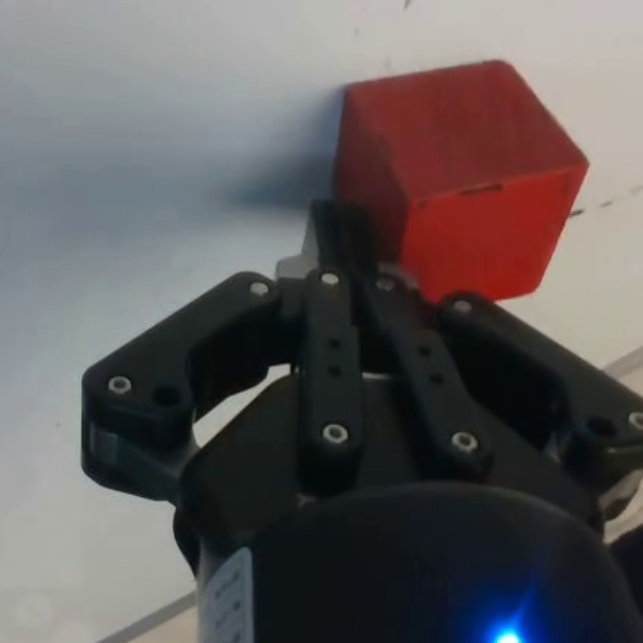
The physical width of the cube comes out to 7.0 centimetres.
